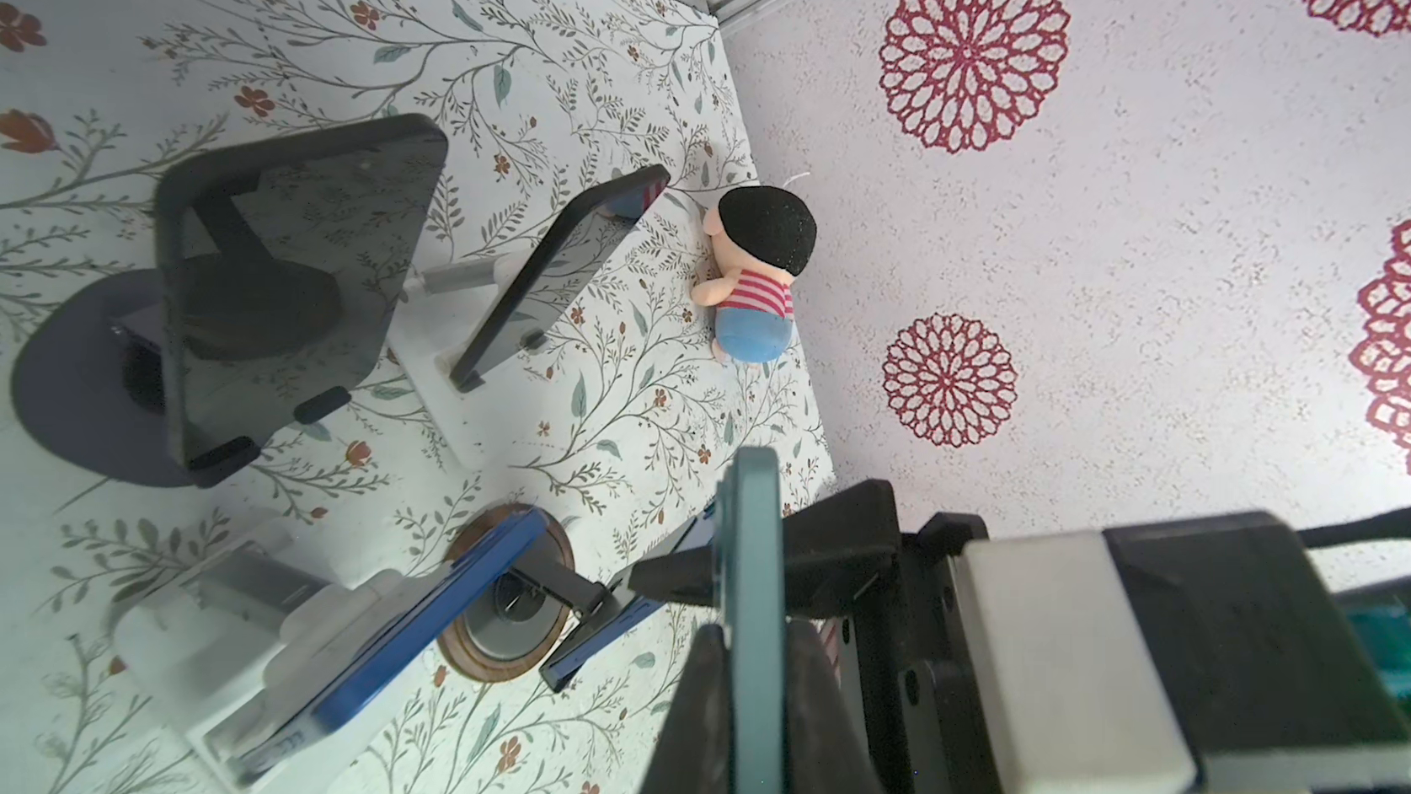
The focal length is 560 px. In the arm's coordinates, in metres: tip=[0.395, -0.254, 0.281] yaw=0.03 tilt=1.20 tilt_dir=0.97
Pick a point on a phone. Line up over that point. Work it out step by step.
Phone: pixel (750, 512)
Where the gripper would land: (418, 631)
Offset right in the picture ≈ -0.019 m (measured parallel to the ground, though from here the point appears right of the landing spot)
Offset up in the picture ≈ 0.020 m
Picture right, in the arm's axes = (cos(yaw), sin(yaw)) = (cos(0.03), sin(0.03)) = (1.000, 0.030)
Picture up, in the arm's axes = (-sin(yaw), cos(yaw)) = (-0.030, 1.000)
Move = offset right * picture right + offset up * picture up = -0.019 * (1.000, 0.030) + 0.020 * (-0.030, 1.000) = (-0.020, 0.019) m
Target = tip + move = (0.395, -0.254) + (-0.020, 0.019) = (0.375, -0.235) m
Length of the move = sqrt((-0.020)^2 + 0.019^2) = 0.028 m
Lined up before moving (within 0.02 m)? 0.028 >= 0.02, so no
